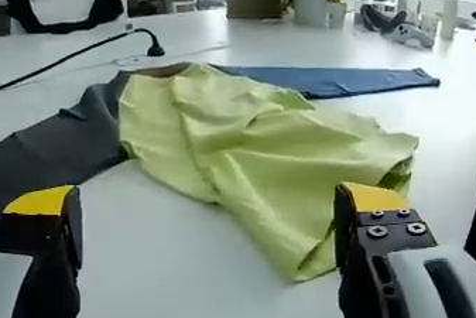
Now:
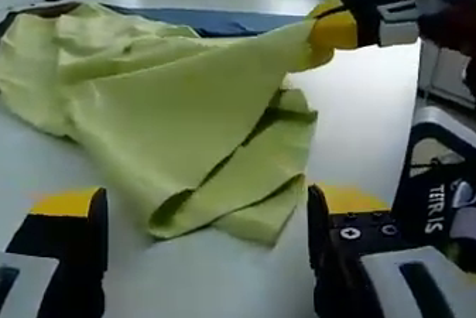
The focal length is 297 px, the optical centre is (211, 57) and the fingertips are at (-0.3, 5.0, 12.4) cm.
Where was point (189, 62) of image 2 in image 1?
[310, 133]
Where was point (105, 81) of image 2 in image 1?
[239, 151]
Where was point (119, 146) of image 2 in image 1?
[264, 211]
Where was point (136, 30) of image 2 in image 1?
[252, 97]
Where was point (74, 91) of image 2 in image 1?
[211, 160]
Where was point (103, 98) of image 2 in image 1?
[242, 168]
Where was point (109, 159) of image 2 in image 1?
[257, 222]
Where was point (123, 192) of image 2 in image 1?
[271, 249]
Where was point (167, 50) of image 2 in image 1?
[288, 121]
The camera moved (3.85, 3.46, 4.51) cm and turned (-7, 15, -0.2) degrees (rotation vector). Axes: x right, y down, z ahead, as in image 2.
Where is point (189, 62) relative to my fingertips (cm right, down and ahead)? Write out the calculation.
Match in image 1: (310, 133)
Lens distortion: too large to triangulate
Depth by eye ≈ 20.8 cm
Right of the camera = (x - centre x) · depth / focal length = (189 - 211) · 20.8 / 297 = -1.5 cm
Down from the camera = (y - centre y) · depth / focal length = (62 - 57) · 20.8 / 297 = 0.4 cm
Offset = (right, down, depth) - fingertips = (-1.5, 0.4, 20.8) - (-0.3, 5.0, 12.4) = (-1.2, -4.6, 8.4) cm
Between the fingers? no
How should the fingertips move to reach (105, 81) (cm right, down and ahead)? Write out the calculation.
Match in image 1: (239, 151)
Lens distortion: too large to triangulate
Depth by eye ≈ 21.1 cm
Right of the camera ≈ -8.0 cm
Down from the camera ≈ 1.8 cm
Offset = (right, down, depth) - fingertips = (-8.0, 1.8, 21.1) - (-0.3, 5.0, 12.4) = (-7.7, -3.2, 8.7) cm
Between the fingers? no
